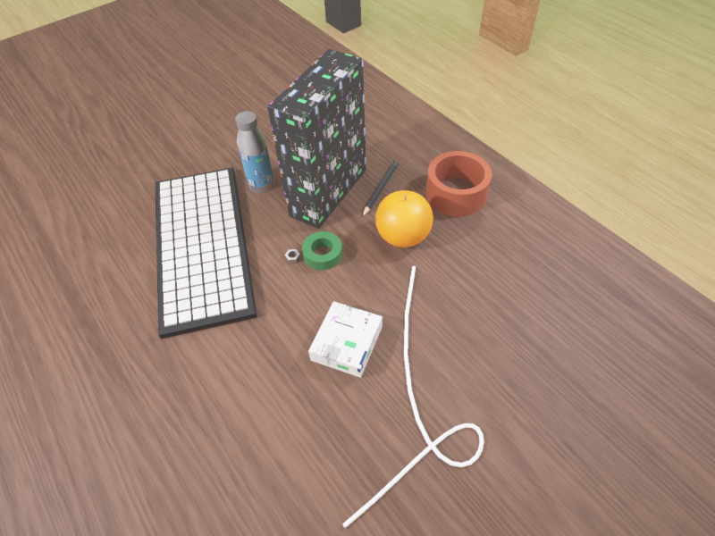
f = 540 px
the bottle near x=254, y=154 range from camera (centimeters): 82
the box near x=346, y=339 depth from viewpoint (centimeters): 68
real distance the box near x=346, y=339 to the bottle near x=254, y=154 (centimeters): 33
nearer to lens (pixel x=31, y=381 / pixel x=606, y=142): pixel x=31, y=381
pixel x=687, y=173 depth (centimeters): 221
range to pixel x=370, y=98 (centimeters): 103
